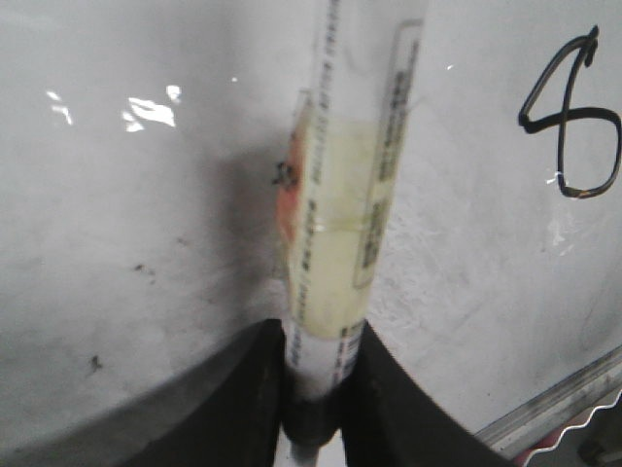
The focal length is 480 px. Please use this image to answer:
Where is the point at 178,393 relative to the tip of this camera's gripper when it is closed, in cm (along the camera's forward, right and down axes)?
(0.2, -3.2, 1.1)

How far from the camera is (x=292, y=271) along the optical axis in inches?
3.58

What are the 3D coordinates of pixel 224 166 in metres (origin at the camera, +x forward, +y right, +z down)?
(0.108, -0.020, -0.011)

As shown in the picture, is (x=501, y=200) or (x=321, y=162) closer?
(x=321, y=162)

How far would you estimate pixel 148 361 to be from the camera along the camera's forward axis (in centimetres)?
11.2

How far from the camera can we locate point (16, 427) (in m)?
0.101

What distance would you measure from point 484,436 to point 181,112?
0.172 metres

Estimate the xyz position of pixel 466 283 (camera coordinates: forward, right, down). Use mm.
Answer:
(163, 53, 24)

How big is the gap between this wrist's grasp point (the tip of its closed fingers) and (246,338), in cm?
1.8

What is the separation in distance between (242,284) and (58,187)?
0.047 meters

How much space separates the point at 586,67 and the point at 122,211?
0.155 metres

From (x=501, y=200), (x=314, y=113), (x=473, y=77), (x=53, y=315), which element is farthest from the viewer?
(x=501, y=200)

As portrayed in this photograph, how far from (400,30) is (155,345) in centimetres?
8.6

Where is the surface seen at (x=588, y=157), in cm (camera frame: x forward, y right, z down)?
(18.0, 10.3, -2.1)

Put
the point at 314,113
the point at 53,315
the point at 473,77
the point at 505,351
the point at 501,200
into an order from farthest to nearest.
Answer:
the point at 505,351 → the point at 501,200 → the point at 473,77 → the point at 53,315 → the point at 314,113

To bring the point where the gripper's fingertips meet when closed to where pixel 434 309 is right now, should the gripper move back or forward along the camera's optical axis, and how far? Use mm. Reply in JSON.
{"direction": "forward", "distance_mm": 42}

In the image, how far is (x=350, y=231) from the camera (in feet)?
0.265

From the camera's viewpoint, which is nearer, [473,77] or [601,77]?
[473,77]

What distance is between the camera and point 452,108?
13.8 centimetres

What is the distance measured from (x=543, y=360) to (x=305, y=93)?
0.528 ft

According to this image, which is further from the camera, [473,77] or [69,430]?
[473,77]

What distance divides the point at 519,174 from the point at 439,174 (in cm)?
3.7

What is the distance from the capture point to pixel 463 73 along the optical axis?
0.136m

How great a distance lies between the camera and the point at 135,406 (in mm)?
113

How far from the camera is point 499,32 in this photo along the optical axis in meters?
0.139

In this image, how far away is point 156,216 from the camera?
0.338ft

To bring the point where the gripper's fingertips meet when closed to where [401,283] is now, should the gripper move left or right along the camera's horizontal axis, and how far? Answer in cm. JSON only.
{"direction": "right", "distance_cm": 2.8}
